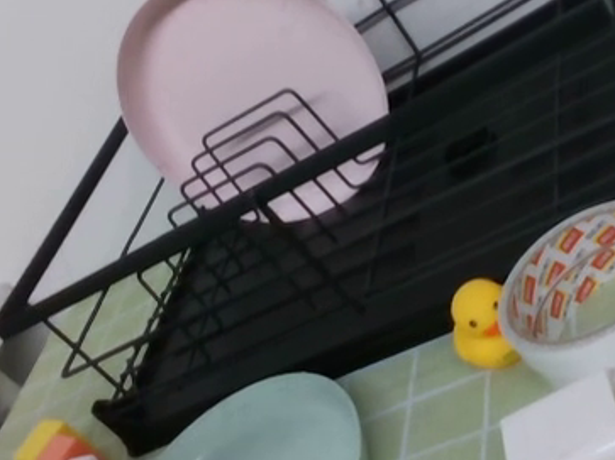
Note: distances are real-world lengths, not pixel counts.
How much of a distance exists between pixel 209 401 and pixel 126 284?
23.5 centimetres

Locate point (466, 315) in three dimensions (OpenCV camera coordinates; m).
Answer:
(0.077, 0.041, 0.491)

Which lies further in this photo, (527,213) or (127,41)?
(127,41)

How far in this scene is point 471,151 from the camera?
621mm

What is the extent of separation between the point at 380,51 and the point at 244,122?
137mm

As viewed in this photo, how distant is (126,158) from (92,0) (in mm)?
142

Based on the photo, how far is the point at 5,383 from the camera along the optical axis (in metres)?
1.01

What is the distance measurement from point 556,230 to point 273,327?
0.638ft

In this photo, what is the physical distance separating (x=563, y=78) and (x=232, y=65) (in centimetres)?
21.7

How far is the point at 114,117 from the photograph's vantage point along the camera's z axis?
867mm

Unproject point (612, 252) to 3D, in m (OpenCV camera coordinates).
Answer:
(0.146, 0.011, 0.486)

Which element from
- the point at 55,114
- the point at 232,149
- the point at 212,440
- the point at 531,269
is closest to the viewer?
the point at 531,269

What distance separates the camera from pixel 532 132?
0.59 meters

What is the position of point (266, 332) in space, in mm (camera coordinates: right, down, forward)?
(-24, 62, 615)

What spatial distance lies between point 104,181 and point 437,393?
0.49 metres

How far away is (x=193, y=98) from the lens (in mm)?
711

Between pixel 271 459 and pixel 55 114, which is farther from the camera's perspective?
pixel 55 114

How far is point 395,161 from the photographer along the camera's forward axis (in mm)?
669

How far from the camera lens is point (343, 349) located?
1.857ft

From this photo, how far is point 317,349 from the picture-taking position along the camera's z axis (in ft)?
1.89

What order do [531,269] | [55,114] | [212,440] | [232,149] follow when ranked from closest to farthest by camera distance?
[531,269], [212,440], [232,149], [55,114]

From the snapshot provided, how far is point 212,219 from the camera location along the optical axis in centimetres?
54.8
